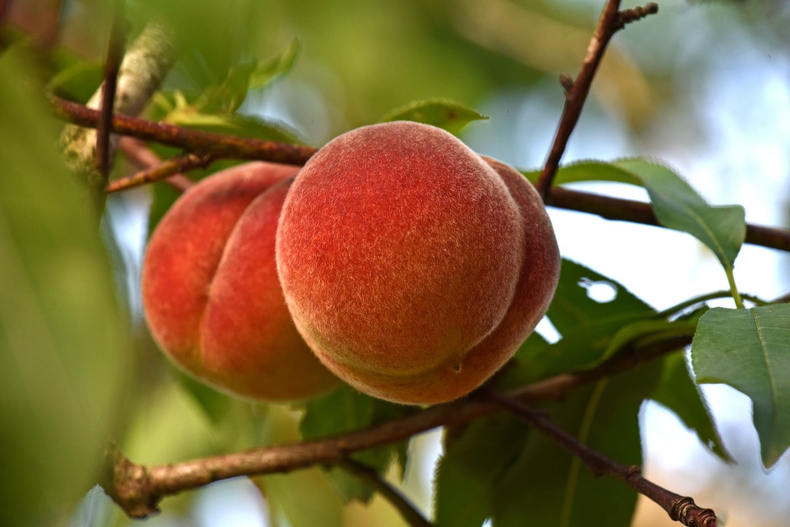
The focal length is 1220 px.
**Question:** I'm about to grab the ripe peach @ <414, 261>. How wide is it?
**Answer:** 6.3 cm.

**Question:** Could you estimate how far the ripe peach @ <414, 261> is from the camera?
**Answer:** 26.9 cm.

